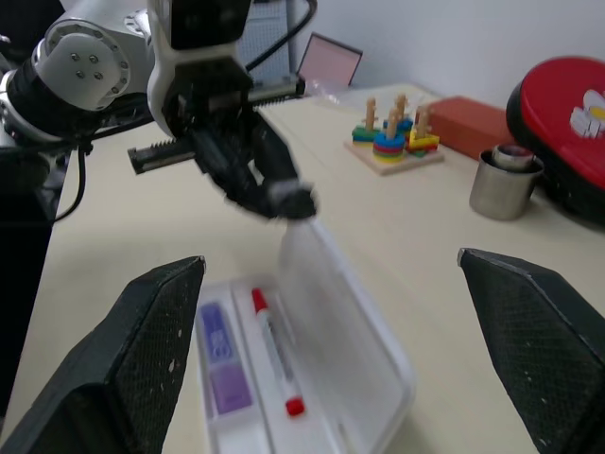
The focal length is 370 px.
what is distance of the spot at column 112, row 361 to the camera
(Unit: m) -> 0.058 metres or so.
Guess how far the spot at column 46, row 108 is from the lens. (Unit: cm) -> 25.9 centimetres or so.
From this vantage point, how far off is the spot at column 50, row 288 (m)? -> Maybe 0.381 metres.
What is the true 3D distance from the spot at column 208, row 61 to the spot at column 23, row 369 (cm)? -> I get 29.7 centimetres.
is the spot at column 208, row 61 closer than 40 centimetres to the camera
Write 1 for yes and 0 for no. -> 1
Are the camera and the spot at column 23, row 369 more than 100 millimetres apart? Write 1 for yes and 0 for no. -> 1
